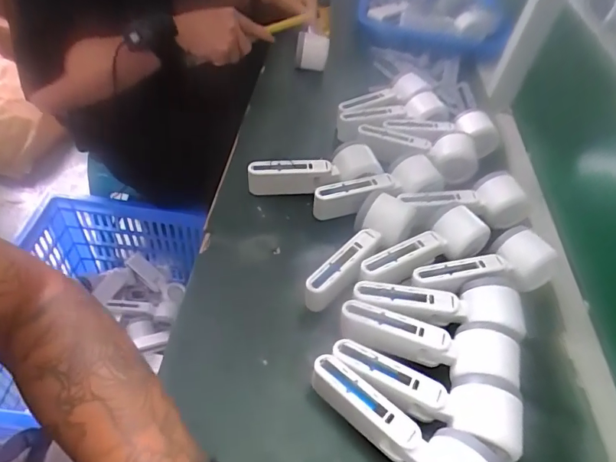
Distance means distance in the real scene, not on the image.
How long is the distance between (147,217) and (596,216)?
115.3cm

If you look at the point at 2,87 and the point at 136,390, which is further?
the point at 2,87

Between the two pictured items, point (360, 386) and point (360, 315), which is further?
point (360, 315)

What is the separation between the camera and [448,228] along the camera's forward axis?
19.17 inches

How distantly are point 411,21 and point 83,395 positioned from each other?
0.860m

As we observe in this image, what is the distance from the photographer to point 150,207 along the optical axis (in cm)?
88.7

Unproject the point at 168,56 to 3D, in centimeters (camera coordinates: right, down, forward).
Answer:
(-20.2, -25.4, 63.3)

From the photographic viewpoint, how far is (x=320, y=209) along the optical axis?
51.9 centimetres

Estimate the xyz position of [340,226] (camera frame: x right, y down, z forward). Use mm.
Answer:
(39, -5, 530)

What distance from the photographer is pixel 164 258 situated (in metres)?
1.018

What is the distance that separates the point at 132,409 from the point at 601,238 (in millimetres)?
1306

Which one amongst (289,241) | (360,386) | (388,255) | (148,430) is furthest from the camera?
(289,241)

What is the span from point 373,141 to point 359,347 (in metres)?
0.300

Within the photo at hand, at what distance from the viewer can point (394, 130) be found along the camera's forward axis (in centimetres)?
59.4

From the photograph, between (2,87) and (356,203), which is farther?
(2,87)

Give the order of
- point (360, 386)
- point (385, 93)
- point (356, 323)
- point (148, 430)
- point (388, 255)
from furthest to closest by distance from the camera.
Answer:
point (385, 93) > point (388, 255) > point (356, 323) > point (360, 386) > point (148, 430)

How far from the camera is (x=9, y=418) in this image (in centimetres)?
64.3

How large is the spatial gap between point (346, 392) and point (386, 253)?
0.513ft

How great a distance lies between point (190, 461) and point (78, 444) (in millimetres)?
71

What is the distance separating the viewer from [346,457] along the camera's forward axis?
0.365m

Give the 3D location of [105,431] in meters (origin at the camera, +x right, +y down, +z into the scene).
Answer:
(-0.124, 0.123, 0.267)

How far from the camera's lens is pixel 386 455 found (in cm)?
36.1

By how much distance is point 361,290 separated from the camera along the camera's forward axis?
0.432m
